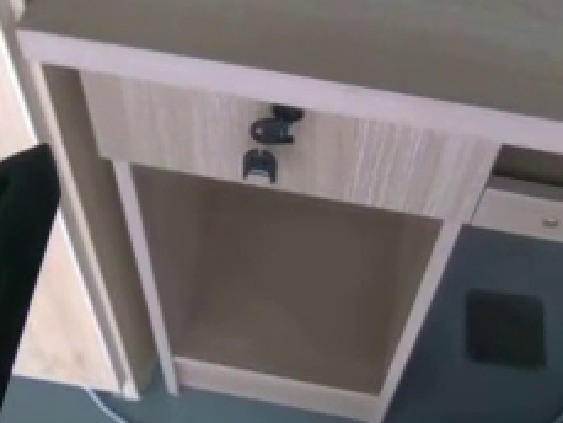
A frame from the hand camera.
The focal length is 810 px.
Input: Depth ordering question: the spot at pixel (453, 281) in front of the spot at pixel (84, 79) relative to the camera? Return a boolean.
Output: false
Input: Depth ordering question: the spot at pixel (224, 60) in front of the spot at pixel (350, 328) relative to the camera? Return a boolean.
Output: true
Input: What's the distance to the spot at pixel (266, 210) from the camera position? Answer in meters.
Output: 1.111 metres
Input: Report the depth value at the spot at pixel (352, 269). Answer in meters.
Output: 1.066 metres
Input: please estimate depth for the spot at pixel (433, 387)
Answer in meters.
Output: 1.122 metres
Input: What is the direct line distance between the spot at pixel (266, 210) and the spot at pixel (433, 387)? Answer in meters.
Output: 0.339 metres
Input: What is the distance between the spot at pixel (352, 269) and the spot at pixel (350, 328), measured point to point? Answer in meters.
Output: 0.086 metres
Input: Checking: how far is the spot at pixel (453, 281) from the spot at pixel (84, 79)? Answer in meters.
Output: 0.823 metres
